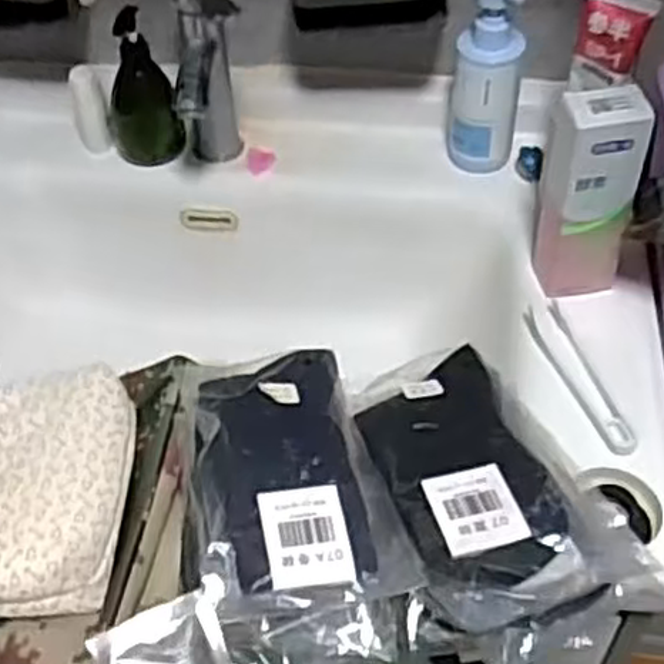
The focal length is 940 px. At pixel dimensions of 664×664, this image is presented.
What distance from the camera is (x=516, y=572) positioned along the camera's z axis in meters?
0.49

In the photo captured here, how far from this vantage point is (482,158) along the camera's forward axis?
87.7cm

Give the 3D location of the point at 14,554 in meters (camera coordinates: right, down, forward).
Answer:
(-0.197, 0.138, 0.579)

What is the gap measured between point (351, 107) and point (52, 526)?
0.53 meters

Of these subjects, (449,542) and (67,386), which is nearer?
(449,542)

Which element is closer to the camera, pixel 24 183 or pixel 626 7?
pixel 626 7

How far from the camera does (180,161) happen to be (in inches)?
36.60

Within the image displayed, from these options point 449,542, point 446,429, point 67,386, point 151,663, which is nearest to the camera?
point 151,663

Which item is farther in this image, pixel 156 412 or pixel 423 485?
pixel 156 412

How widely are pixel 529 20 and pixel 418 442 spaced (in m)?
0.49

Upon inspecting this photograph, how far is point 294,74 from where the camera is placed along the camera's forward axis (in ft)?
3.08

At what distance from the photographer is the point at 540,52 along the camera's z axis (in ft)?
2.89

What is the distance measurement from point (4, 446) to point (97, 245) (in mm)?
303

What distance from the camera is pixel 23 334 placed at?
2.928 feet

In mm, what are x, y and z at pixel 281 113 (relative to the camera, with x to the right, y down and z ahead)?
(-51, -219, 946)

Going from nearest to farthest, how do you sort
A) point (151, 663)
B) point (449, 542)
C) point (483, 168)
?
point (151, 663) < point (449, 542) < point (483, 168)

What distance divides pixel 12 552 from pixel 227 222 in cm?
42.7

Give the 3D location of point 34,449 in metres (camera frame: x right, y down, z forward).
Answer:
(-0.206, 0.081, 0.647)

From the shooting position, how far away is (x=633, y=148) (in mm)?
681

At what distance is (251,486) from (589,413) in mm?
303

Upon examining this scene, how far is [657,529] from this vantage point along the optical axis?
0.63 meters

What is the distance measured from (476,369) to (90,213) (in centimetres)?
47.0

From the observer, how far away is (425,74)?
3.001 feet
